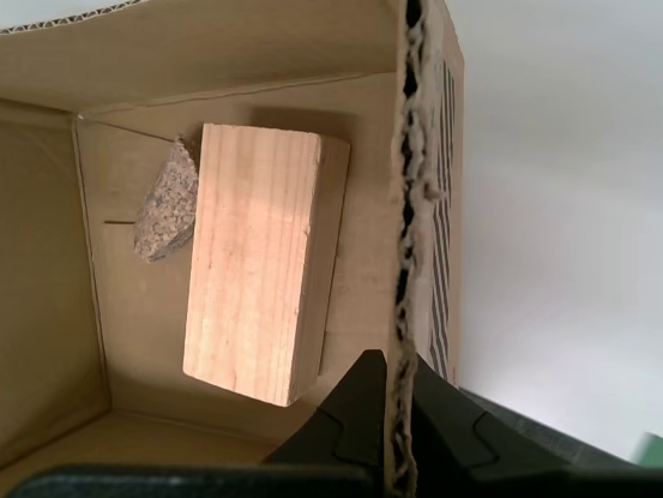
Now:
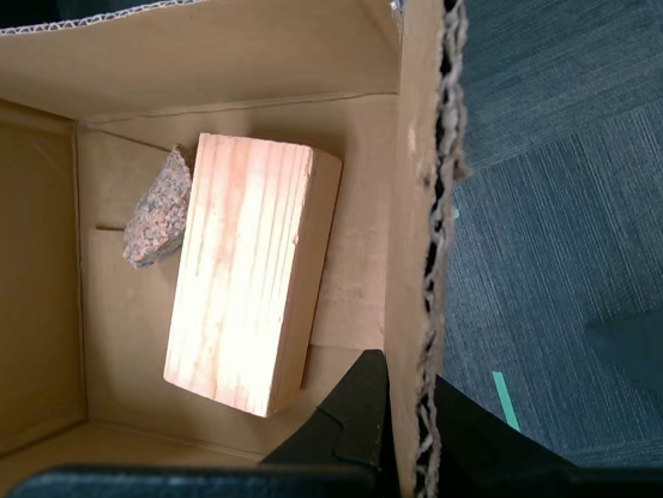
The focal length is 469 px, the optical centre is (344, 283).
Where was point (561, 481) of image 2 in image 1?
on the gripper
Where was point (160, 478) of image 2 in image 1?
on the gripper
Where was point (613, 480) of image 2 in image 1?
on the gripper
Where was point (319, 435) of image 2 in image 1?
on the gripper
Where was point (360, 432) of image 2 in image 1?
on the gripper
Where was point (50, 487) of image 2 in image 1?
on the gripper
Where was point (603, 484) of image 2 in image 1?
on the gripper
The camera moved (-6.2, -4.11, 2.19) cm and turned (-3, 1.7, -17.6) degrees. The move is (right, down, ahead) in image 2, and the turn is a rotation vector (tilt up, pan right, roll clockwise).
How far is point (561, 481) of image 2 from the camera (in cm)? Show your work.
Same point in image 1: it moves with the camera, so can't triangulate
Depth by eye ≈ 3.7 cm
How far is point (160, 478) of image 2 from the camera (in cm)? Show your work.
Same point in image 1: it moves with the camera, so can't triangulate
Depth by eye ≈ 3.4 cm
